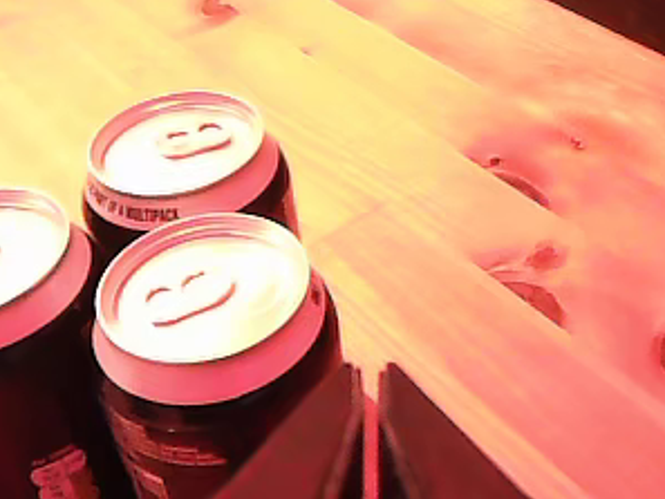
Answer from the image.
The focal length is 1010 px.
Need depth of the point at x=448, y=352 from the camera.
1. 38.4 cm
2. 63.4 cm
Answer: 1
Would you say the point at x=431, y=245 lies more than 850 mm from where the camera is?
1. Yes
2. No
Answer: 2
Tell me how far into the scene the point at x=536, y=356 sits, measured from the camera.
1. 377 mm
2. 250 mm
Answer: 1
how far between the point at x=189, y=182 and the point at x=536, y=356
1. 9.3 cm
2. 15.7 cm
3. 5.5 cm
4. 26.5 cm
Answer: 2
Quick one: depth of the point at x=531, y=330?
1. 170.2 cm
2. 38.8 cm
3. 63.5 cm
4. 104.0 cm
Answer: 2
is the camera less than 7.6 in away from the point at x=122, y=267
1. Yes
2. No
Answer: 2
